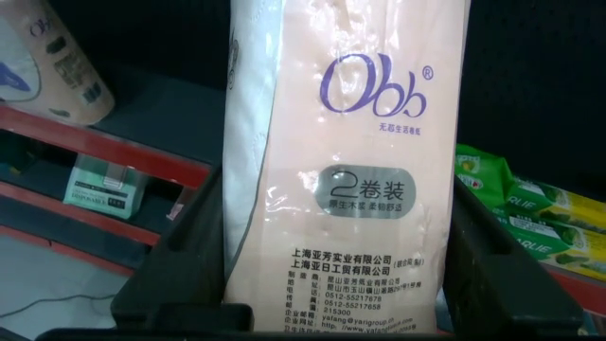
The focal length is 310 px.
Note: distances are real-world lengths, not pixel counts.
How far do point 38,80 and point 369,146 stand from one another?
44.4 centimetres

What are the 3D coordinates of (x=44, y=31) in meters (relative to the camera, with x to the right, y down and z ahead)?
(-0.275, -0.147, 0.329)

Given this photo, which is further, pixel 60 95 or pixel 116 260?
pixel 116 260

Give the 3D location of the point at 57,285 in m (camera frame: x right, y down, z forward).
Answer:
(-0.922, 0.435, 1.159)

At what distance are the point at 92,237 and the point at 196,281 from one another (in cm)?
129.0

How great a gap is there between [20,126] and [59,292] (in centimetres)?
99.5

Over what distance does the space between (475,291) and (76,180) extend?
0.930 m

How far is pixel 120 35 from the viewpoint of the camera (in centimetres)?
48.5

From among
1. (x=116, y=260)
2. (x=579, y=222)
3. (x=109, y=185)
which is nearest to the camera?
(x=579, y=222)

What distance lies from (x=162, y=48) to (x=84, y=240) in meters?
0.948

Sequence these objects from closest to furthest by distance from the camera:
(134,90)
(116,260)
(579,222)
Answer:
(579,222) → (134,90) → (116,260)

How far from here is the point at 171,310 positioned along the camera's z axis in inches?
2.57

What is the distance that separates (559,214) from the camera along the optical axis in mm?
379

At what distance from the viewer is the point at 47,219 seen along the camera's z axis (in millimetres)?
1141

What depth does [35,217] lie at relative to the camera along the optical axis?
114.8cm

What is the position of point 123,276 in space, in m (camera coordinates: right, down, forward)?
(-0.669, 0.397, 1.155)

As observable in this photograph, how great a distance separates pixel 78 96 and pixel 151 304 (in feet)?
1.452

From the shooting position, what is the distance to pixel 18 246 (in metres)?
1.227

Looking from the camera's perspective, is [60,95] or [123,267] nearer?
[60,95]

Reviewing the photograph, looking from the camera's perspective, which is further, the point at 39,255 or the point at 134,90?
the point at 39,255

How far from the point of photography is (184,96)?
0.483 meters

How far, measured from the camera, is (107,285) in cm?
114.8

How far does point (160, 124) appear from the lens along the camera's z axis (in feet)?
1.493
